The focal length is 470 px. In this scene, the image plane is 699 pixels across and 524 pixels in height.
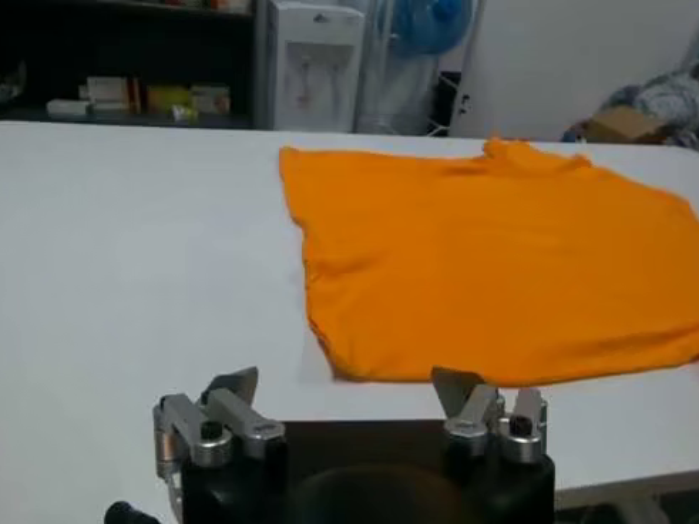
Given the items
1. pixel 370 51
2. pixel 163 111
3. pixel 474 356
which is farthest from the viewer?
pixel 370 51

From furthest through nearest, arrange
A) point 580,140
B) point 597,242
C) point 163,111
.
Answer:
point 580,140 > point 163,111 > point 597,242

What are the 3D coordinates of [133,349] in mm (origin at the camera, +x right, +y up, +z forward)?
(-152, -61, 320)

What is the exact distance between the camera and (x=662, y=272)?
50.6 cm

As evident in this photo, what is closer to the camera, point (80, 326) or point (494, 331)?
point (80, 326)

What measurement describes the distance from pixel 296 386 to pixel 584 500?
0.618ft

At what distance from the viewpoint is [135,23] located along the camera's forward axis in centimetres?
169.6

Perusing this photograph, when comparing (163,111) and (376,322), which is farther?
(163,111)

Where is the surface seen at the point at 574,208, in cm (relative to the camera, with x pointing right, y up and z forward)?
(28.8, 6.8, 61.8)

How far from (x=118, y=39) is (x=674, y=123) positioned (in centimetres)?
241.5

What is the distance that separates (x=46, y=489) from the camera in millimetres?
231

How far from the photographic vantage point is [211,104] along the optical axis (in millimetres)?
1805

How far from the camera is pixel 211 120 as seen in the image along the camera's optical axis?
5.736 ft

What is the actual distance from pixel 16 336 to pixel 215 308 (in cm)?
13.9

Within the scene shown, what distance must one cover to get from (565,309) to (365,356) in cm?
20.1

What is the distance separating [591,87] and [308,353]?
2486mm

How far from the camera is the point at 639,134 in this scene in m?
2.112

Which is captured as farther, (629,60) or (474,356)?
(629,60)

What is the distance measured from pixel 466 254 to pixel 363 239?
0.105 m

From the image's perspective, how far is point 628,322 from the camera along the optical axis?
419 mm

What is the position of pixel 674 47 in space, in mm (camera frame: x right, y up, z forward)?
(1535, 1013, 2308)

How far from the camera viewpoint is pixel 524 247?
1.680 feet

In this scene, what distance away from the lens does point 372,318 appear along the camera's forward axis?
0.376 metres
